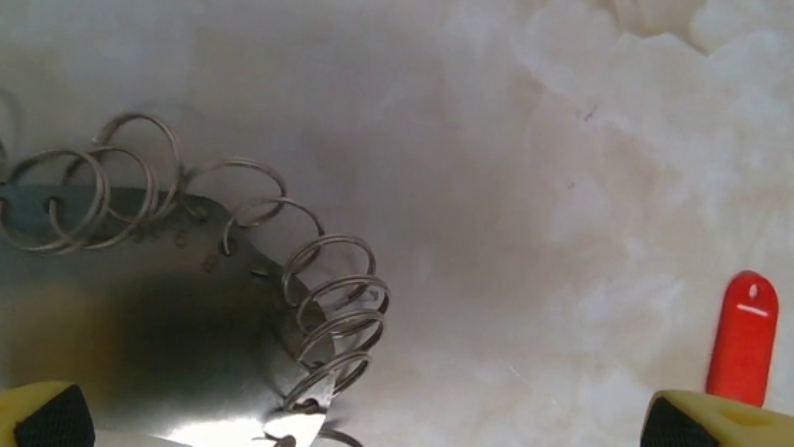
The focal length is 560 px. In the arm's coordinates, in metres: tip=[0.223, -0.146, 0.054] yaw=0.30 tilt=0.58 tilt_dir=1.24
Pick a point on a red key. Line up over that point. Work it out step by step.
Red key: pixel (744, 343)
Spot straight below the gripper: (300, 353)
Error right in the picture ≈ 0.147 m
Error up in the picture ≈ -0.009 m
Picture right, in the arm's axes = (cos(yaw), sin(yaw)) = (cos(0.30), sin(0.30)) = (0.955, 0.296)
Picture up, in the arm's axes = (-sin(yaw), cos(yaw)) = (-0.296, 0.955)
Move = error right × picture right + error up × picture up = 0.147 × (0.955, 0.296) + (-0.009) × (-0.296, 0.955) = (0.143, 0.035) m
New position = tip + move = (0.223, -0.146) + (0.143, 0.035) = (0.366, -0.111) m
Distance to move = √(0.143² + 0.035²) = 0.147 m
Lined up to begin with (within 0.02 m)? 0.147 ≥ 0.02, so no
